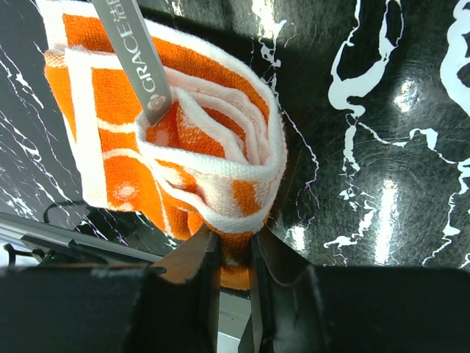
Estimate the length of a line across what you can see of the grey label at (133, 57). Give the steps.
Actual size ≈ 1.3 cm
Edges: (120, 63), (154, 48)
Size in pixels = √((154 - 120)² + (63 - 48)²) = 37 px
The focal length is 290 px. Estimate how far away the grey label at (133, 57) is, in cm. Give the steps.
Distance = focal length · actual size / size in pixels = 290 · 1.3 / 37 = 10.2 cm
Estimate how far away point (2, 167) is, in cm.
32.5
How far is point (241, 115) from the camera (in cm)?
12.1
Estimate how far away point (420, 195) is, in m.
0.14
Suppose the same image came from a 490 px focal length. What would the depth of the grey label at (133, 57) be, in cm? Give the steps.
Distance = focal length · actual size / size in pixels = 490 · 1.3 / 37 = 17.2 cm
